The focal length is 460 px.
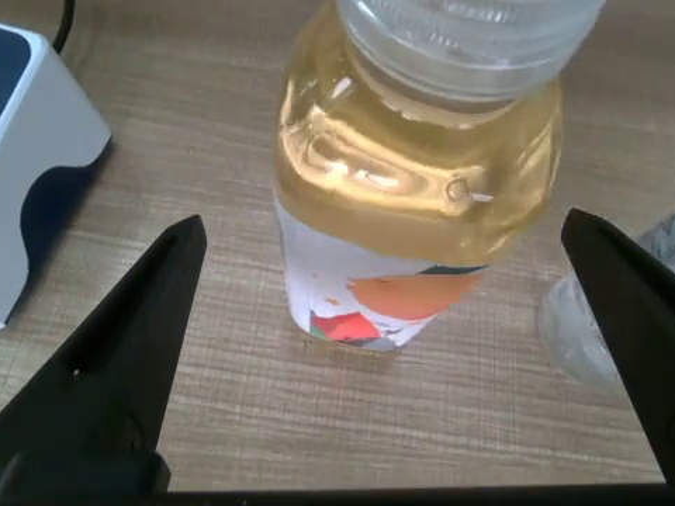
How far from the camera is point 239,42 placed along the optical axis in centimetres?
27.8

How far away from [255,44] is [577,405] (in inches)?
10.48

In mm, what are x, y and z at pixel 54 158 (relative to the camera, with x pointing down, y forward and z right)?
(-43, 206, -127)

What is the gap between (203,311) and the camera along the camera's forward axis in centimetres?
21.7

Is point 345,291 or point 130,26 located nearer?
point 345,291

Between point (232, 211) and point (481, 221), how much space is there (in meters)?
0.171

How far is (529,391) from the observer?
0.704 feet

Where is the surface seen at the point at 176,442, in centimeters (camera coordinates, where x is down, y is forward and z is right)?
(8.0, 19.5, -6.8)

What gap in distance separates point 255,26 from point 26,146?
155 mm

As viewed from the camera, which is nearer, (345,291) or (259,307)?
(345,291)

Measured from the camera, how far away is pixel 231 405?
20.2 cm

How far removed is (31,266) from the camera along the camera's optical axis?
21.0 centimetres

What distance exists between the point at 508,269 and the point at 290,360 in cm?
12.1

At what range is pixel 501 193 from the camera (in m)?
0.087

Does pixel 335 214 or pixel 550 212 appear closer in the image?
pixel 335 214

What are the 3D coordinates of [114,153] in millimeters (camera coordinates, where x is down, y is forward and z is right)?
(-53, 245, -118)

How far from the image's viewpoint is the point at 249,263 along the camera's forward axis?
22.8cm

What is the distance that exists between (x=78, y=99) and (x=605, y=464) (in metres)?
0.294

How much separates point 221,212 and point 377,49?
0.583 feet

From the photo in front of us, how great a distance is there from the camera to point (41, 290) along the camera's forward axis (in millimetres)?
214

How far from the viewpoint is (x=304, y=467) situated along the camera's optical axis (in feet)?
0.642

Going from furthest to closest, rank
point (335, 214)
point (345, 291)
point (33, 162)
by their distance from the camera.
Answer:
point (33, 162) > point (345, 291) > point (335, 214)

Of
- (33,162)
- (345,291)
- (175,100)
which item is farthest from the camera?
(175,100)
